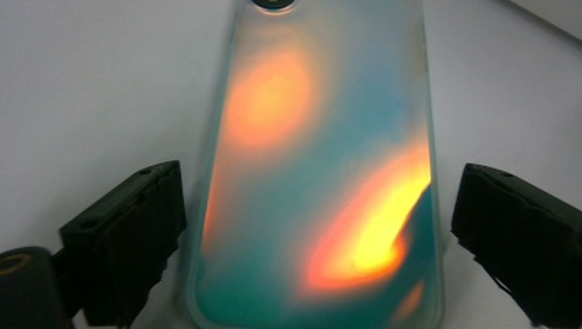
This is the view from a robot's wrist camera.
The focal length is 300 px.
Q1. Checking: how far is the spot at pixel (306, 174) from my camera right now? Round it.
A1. 10 cm

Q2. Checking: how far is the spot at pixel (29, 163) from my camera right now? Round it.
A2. 10 cm

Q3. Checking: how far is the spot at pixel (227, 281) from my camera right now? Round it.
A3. 9 cm

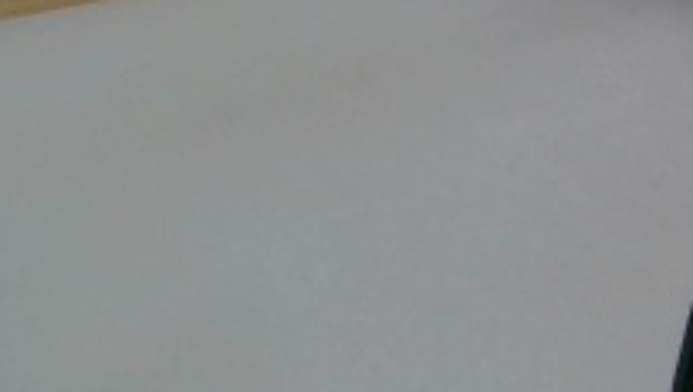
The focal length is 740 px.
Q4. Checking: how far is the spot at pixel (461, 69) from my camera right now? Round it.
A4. 37 cm

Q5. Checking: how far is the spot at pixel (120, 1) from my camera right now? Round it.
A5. 41 cm

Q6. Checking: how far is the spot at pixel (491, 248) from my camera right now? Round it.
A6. 26 cm

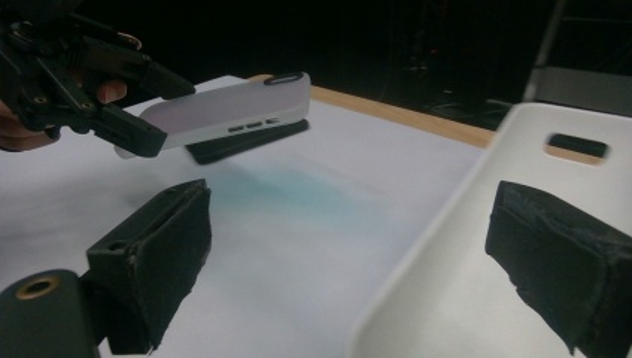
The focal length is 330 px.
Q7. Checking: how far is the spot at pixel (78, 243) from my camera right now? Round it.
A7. 29 cm

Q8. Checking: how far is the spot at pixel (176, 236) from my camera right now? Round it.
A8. 7 cm

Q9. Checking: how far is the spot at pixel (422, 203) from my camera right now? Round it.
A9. 31 cm

